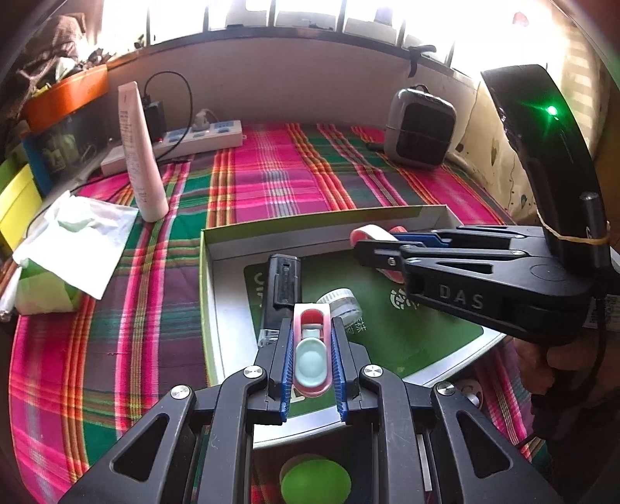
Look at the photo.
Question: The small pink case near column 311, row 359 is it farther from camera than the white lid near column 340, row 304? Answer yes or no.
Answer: No

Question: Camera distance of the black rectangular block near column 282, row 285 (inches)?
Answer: Roughly 6.1 in.

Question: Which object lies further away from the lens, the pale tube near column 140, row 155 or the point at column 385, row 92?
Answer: The point at column 385, row 92, I'd say.

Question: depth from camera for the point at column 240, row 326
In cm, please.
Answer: It's about 15.5 cm away.

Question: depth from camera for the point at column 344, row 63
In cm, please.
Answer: Its depth is about 36.5 cm.

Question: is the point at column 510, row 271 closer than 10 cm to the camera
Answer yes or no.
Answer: Yes

